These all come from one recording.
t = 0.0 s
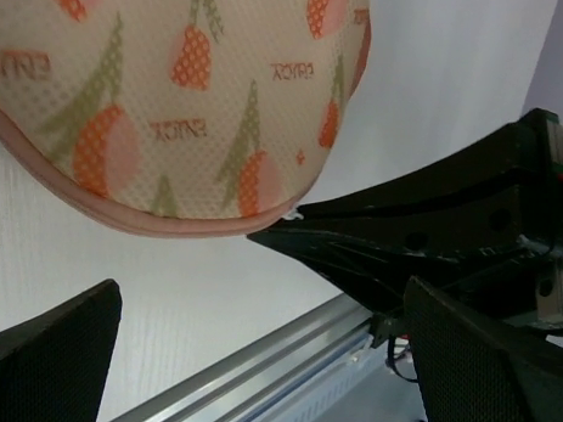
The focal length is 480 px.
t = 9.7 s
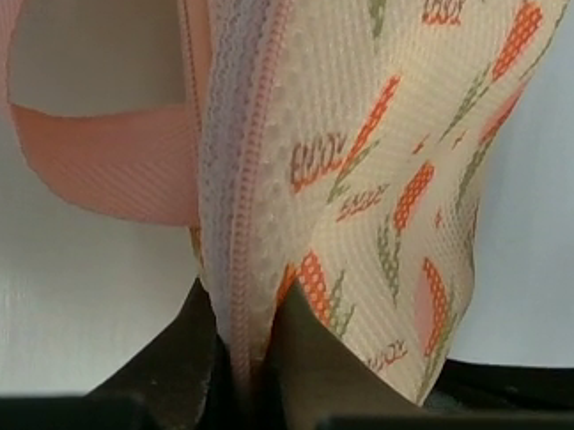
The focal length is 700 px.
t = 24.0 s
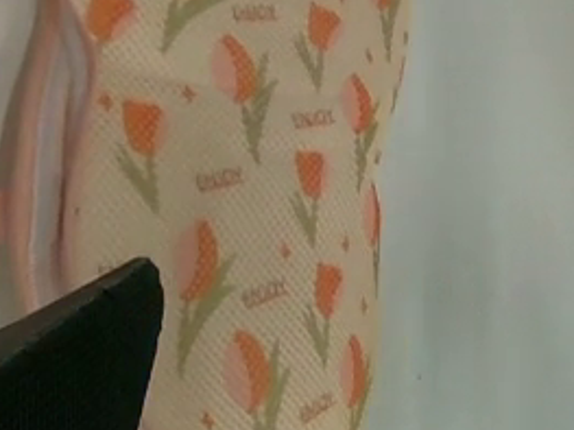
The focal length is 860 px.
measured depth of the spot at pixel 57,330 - 0.115m.
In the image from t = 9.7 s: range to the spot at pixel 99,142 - 0.152m.
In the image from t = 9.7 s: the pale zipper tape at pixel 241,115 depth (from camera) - 0.099m.
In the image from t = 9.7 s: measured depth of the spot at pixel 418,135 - 0.177m.
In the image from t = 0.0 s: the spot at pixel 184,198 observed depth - 0.168m.
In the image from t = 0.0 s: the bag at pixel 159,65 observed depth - 0.152m.
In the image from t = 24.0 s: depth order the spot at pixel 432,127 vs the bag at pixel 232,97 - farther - The spot at pixel 432,127.
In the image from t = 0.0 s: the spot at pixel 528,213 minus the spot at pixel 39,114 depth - 0.035m.
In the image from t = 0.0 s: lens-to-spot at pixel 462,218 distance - 0.179m.
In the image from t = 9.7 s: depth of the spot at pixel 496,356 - 0.359m.
